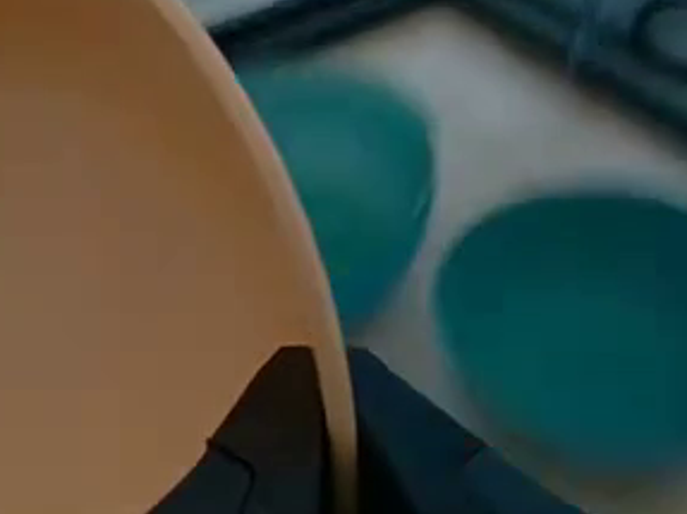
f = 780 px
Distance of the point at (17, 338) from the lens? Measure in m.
Depth: 0.141 metres.
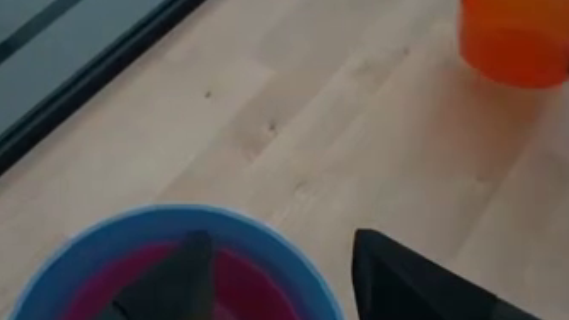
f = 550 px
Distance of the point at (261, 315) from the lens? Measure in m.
Depth: 0.292 metres.
